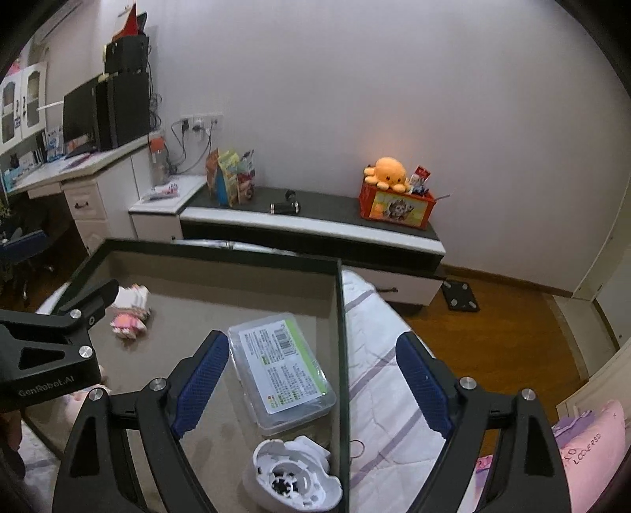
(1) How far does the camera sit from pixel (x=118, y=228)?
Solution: 849 mm
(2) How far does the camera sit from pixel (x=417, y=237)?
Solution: 997 mm
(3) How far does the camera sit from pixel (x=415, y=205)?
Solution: 986 mm
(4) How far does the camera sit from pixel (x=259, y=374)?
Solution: 159 mm
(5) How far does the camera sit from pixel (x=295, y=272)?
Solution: 234 mm
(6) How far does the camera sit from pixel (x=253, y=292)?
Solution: 245 mm
